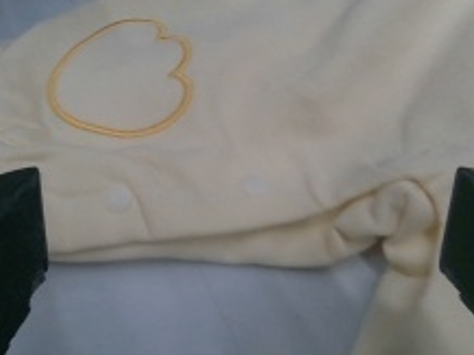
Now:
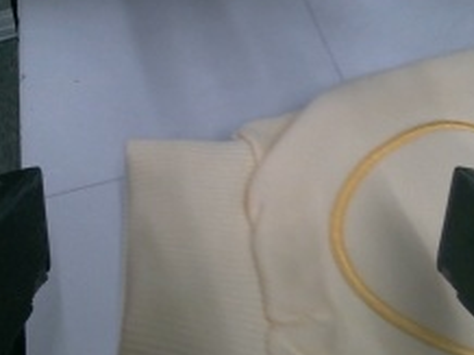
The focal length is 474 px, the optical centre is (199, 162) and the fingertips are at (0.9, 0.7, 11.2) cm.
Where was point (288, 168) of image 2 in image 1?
[14, 54]
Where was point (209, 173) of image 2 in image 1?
out of view
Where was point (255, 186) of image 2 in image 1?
out of view
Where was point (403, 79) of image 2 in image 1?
[85, 8]
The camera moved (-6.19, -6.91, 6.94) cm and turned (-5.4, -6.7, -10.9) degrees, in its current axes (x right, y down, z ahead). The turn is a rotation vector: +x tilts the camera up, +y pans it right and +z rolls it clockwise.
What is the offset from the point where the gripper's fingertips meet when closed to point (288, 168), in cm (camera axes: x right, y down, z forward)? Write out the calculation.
Match in image 1: (14, 54)
Lens distortion: small
Without the rotation = (14, 54) rotated by (5.4, 6.7, 10.9) degrees = (98, -17)
Shift in x = 98 - 288 = -190 px
Pixels from centre = 98 - 199 = -101 px
Depth = (focal length · move right - pixels from centre · move ahead) / shift = (474 · (-6.19) - (-101) · 6.94) / (-190) = (-2934.06 - (-700.94)) / (-190) = -2233.12 / (-190) = 11.8 cm
Right of the camera = (x - centre x) · depth / focal length = (288 - 199) · 11.8 / 474 = 2.2 cm
Down from the camera = (y - centre y) · depth / focal length = (168 - 162) · 11.8 / 474 = 0.1 cm
From the fingertips = (right, down, depth) - fingertips = (2.2, 0.1, 11.8) - (0.9, 0.7, 11.2) = (1.3, -0.6, 0.6) cm
Between the fingers? maybe
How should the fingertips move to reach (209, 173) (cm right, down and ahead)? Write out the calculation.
Match in image 1: out of view, so can't triangulate
Estimated depth ≈ 13.1 cm
Right of the camera = (x - centre x) · depth / focal length = (209 - 199) · 13.1 / 474 = 0.3 cm
Down from the camera = (y - centre y) · depth / focal length = (173 - 162) · 13.1 / 474 = 0.3 cm
From the fingertips = (right, down, depth) - fingertips = (0.3, 0.3, 13.1) - (0.9, 0.7, 11.2) = (-0.6, -0.4, 1.9) cm
Between the fingers? no
